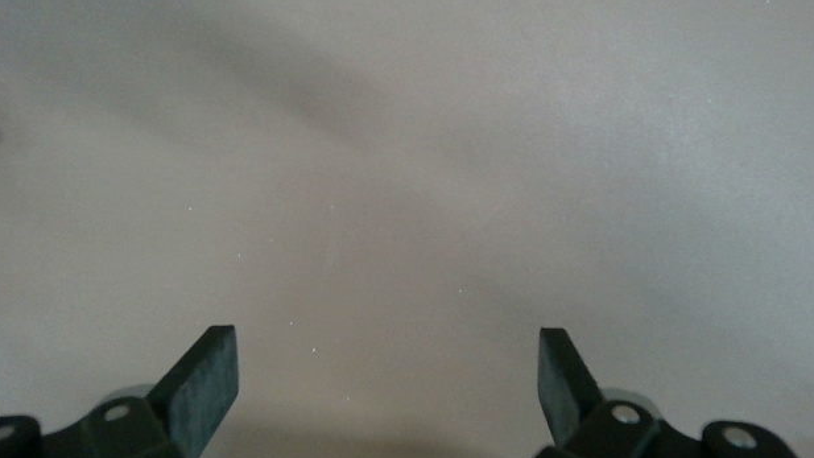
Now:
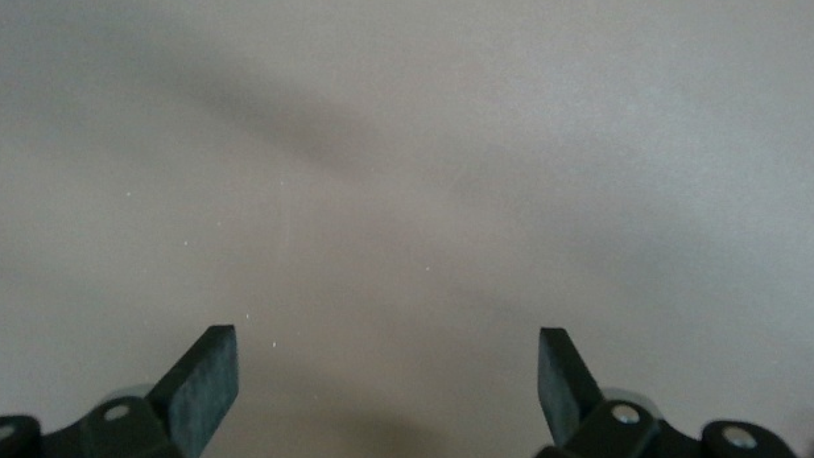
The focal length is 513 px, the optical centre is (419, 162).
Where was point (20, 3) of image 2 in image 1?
[104, 33]
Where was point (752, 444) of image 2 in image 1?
on the gripper
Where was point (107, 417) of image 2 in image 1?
on the gripper
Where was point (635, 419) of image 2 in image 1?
on the gripper
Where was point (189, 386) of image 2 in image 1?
on the gripper
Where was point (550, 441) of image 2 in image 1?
on the gripper
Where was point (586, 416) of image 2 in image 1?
on the gripper
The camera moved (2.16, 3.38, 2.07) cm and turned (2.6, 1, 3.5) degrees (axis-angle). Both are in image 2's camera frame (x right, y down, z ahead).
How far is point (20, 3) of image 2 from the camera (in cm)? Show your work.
Same point in image 1: (104, 33)
Lens distortion: small
With the camera's turn undone = (104, 33) rotated by (-2.6, -1, -3.5) degrees = (88, 76)
Disparity in y = 76 - 3 = 73 px
Pixels from centre = 76 - 162 = -86 px
Depth = (focal length * move down - pixels from centre * move ahead) / disparity = (513 * 3.38 - (-86) * 2.07) / 73 = (1733.94 - (-178.02)) / 73 = 1911.96 / 73 = 26.2 cm
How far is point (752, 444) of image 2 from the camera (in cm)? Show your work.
Same point in image 1: it moves with the camera, so can't triangulate
Estimated depth: about 9.3 cm
